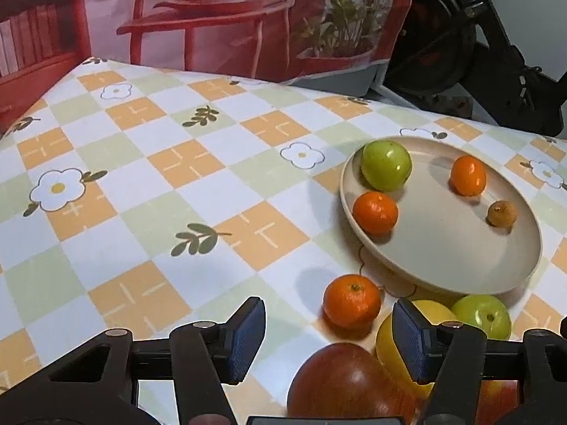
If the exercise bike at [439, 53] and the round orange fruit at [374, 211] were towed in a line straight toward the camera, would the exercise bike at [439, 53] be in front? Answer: no
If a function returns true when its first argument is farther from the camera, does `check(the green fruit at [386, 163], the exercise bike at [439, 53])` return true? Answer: no
